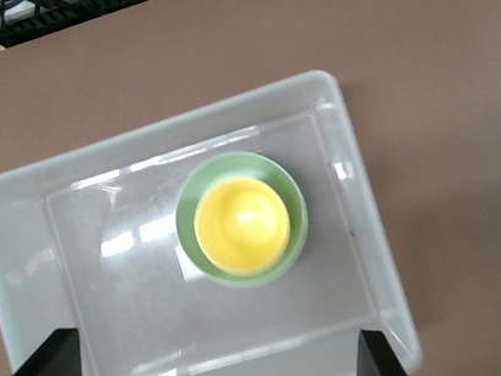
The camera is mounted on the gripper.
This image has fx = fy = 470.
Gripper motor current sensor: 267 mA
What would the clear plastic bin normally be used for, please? Storing or carrying items
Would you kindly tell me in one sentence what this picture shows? The picture shows a robot gripper's view from above of a small yellow vessel nested in a pale green bowl inside a translucent plastic bin.
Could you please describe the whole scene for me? A translucent plastic bin sits on a plain brown surface, with a yellow cup or bowl nested inside a light green bowl in it. Two dark gripper fingers show at the bottom edge of the view, and part of a black object is visible in the top left corner.
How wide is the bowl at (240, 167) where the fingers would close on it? 11.9 centimetres, roughly.
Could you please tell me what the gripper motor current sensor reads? 267 mA
